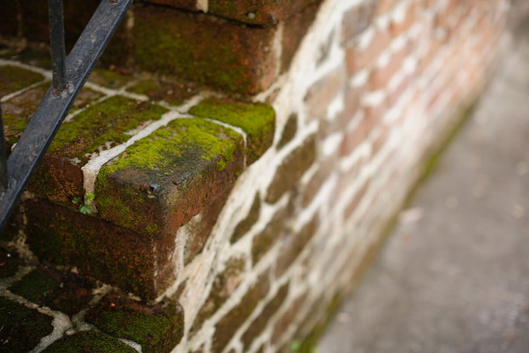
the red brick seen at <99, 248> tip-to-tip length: 19.0 cm
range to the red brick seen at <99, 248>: 97.2 cm
